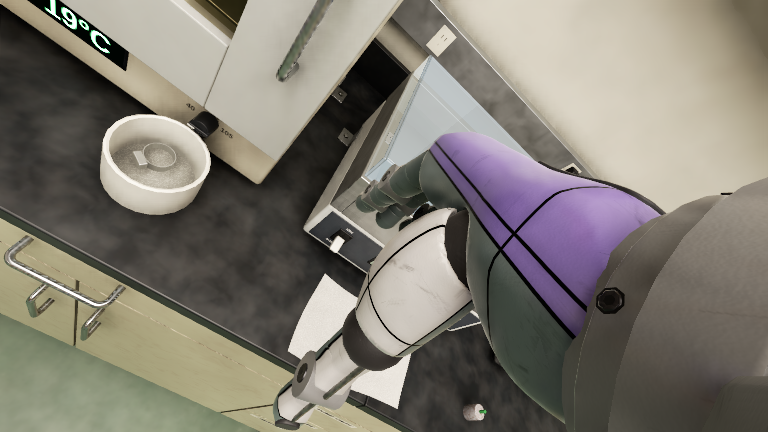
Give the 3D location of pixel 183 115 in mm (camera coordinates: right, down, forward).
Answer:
(-271, -136, 475)

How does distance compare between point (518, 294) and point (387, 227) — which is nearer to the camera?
point (518, 294)

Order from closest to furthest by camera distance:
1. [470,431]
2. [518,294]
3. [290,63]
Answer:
[518,294] → [290,63] → [470,431]

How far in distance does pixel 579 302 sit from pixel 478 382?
2.281 feet

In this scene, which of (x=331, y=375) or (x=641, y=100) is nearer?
(x=331, y=375)

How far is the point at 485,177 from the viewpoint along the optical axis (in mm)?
92

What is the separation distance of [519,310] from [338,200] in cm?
42.9

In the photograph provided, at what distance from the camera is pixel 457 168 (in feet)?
0.348

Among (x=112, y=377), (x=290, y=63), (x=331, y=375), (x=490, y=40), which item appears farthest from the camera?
(x=112, y=377)

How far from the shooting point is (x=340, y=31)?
0.303 meters

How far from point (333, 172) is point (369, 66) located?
13.01 inches

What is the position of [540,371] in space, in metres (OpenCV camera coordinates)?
(0.027, 0.027, 0.061)

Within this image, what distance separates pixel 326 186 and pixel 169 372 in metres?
0.601

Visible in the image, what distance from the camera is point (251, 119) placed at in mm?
399

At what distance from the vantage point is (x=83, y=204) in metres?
0.402

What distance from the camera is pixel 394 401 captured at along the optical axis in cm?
53.7

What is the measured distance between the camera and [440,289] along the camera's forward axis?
8.9 cm

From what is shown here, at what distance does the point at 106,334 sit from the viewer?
71.5cm

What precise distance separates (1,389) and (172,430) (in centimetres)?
42.0

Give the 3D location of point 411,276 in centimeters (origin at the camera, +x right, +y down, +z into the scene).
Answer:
(0.7, 1.6, 9.2)

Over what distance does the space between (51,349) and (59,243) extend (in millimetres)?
874

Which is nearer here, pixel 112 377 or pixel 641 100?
pixel 641 100

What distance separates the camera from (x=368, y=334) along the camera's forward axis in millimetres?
104
